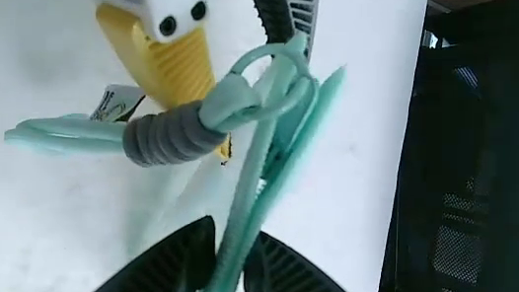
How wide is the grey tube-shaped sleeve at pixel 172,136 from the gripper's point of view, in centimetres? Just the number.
1.5

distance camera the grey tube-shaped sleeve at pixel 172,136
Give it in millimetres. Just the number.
125

